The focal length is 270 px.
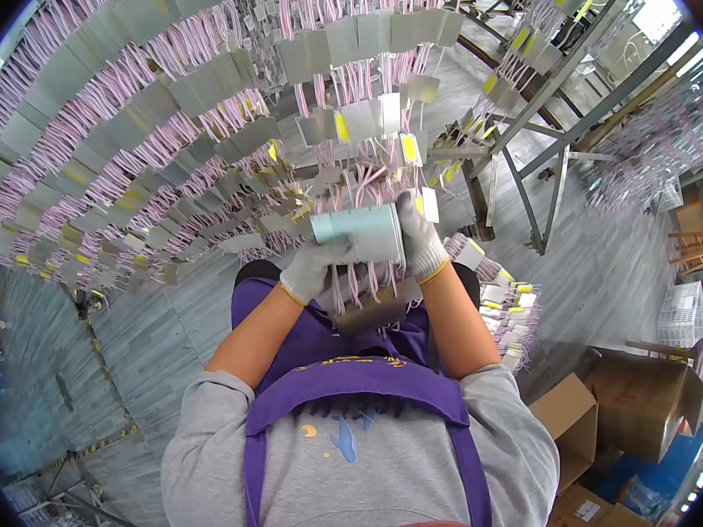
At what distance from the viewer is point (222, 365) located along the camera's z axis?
0.341 m

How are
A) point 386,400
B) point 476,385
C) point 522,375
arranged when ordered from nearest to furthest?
1. point 386,400
2. point 476,385
3. point 522,375

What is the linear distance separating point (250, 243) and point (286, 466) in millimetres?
800

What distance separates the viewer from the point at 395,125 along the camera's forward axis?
1.433 ft

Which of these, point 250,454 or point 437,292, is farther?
point 437,292

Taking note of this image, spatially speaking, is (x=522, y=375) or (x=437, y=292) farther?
(x=522, y=375)

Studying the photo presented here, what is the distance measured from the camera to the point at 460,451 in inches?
7.29

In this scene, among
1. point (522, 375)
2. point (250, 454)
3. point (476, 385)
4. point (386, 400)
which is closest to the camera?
point (250, 454)

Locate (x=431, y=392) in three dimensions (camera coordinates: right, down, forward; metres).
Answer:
(0.083, 0.135, 0.253)

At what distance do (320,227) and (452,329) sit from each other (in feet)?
0.817

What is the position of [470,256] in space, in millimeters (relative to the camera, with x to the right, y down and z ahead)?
(391, -24, 835)

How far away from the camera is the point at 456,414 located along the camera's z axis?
0.745 feet

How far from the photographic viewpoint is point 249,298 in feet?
1.884

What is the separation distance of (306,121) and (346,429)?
0.437 meters

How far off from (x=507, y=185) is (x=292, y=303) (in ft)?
3.439

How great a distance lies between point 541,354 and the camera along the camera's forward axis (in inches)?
35.03

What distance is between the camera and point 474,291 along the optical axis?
1.986ft

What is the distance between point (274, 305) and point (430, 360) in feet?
1.055

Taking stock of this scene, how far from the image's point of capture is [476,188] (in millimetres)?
873

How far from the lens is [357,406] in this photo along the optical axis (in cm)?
25.3

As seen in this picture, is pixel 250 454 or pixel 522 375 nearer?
pixel 250 454

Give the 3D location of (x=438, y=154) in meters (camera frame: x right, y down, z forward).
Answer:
(0.240, -0.303, 0.683)

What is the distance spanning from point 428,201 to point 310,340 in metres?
0.364
